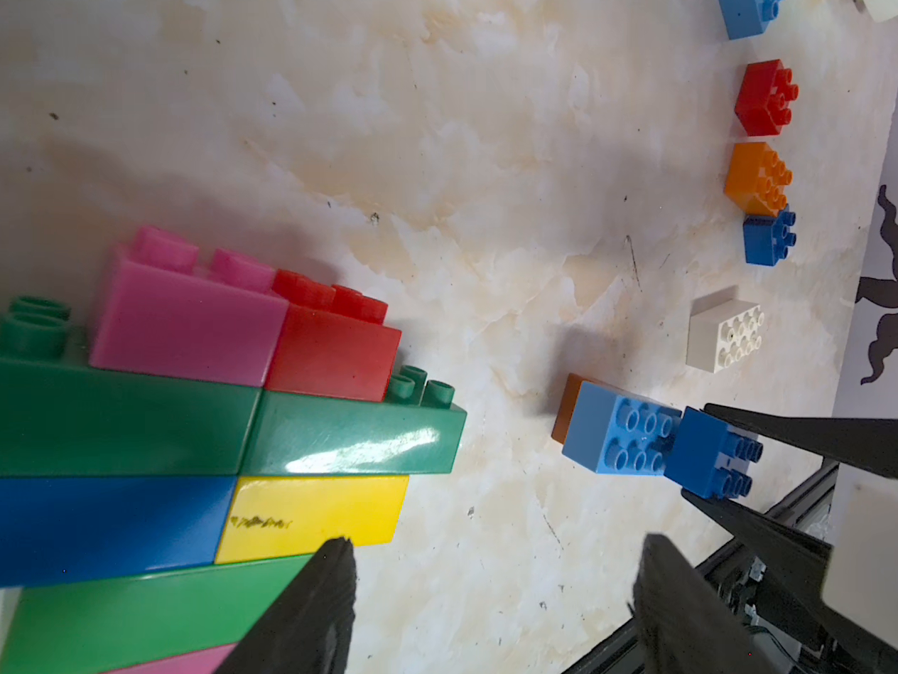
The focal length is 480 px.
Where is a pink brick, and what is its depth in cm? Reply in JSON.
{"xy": [185, 321], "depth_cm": 9.4}
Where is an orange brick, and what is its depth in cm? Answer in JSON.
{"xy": [758, 176], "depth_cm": 30.0}
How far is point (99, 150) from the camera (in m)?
0.106
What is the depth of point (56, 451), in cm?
8.4
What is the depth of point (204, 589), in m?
0.106
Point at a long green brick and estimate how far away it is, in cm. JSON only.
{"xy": [95, 626], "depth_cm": 9.3}
